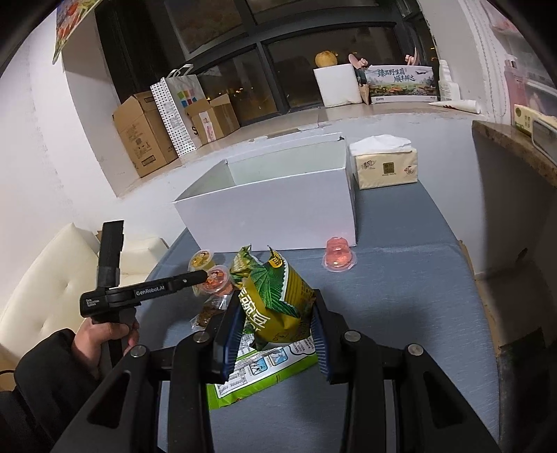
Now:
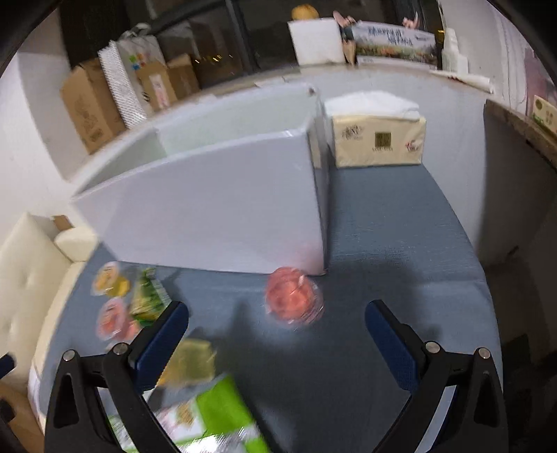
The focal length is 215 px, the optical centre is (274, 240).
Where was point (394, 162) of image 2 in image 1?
[398, 183]
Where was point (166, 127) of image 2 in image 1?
[236, 159]
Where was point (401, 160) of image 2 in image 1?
[402, 180]
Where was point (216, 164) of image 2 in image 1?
[306, 181]
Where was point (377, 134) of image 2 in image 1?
[384, 164]
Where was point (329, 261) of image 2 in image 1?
[357, 239]
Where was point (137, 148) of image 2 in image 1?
[215, 173]
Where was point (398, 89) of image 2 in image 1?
[401, 126]
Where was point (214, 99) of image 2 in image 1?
[266, 139]
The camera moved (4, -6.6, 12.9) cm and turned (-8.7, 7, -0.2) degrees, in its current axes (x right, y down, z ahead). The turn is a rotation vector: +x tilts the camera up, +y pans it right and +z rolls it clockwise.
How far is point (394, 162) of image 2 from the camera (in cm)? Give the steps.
Same point in image 1: (398, 183)
Lens distortion: too large to triangulate
Depth: about 25.2 cm
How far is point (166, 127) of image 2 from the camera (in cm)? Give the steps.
Same point in image 1: (236, 159)
Lens distortion: too large to triangulate
Depth: about 29.4 cm
